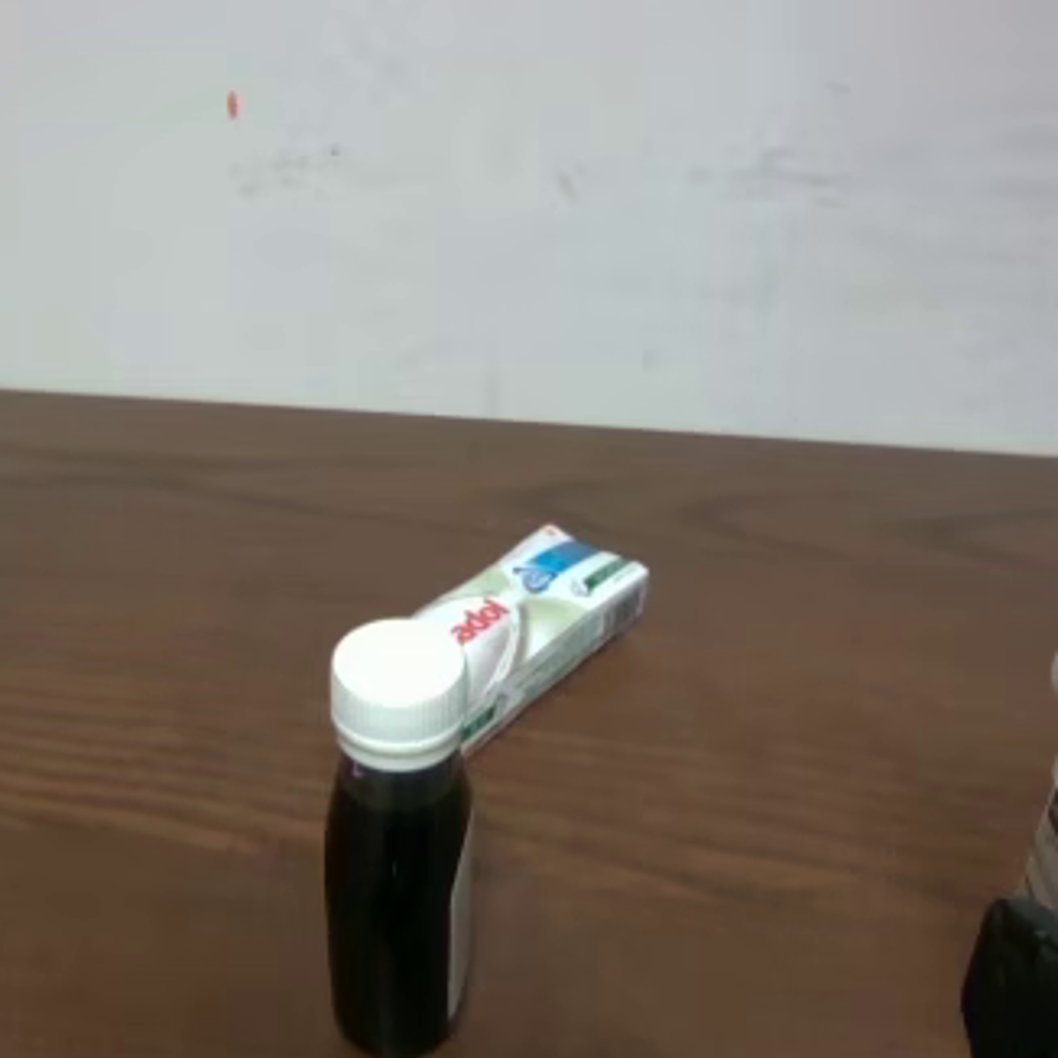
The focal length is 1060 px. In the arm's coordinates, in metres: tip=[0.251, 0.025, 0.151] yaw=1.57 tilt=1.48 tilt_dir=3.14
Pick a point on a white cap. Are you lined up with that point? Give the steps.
White cap: pixel (404, 692)
Going straight down, the gripper lands: below the picture
Offset right in the picture ≈ -0.005 m
Offset up in the picture ≈ 0.118 m
Picture right, in the arm's axes = (cos(yaw), sin(yaw)) = (cos(1.57), sin(1.57)) = (0.001, 1.000)
Picture up, in the arm's axes = (-sin(yaw), cos(yaw)) = (-1.000, 0.001)
Move = offset right * picture right + offset up * picture up = -0.005 * (0.001, 1.000) + 0.118 * (-1.000, 0.001) = (-0.118, -0.005) m
Target = tip + move = (0.251, 0.025) + (-0.118, -0.005) = (0.133, 0.020) m
Distance to move = sqrt((-0.118)^2 + (-0.005)^2) = 0.118 m
Lined up (within 0.02 m)? 0.118 >= 0.02, so no
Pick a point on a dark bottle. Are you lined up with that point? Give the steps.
Dark bottle: pixel (404, 793)
Going straight down, the gripper lands: below the picture
Offset right in the picture ≈ -0.004 m
Offset up in the picture ≈ 0.112 m
Picture right, in the arm's axes = (cos(yaw), sin(yaw)) = (cos(1.57), sin(1.57)) = (0.001, 1.000)
Picture up, in the arm's axes = (-sin(yaw), cos(yaw)) = (-1.000, 0.001)
Move = offset right * picture right + offset up * picture up = -0.004 * (0.001, 1.000) + 0.112 * (-1.000, 0.001) = (-0.112, -0.004) m
Target = tip + move = (0.251, 0.025) + (-0.112, -0.004) = (0.139, 0.021) m
Distance to move = sqrt((-0.112)^2 + (-0.004)^2) = 0.112 m
Lined up (within 0.02 m)? 0.112 >= 0.02, so no
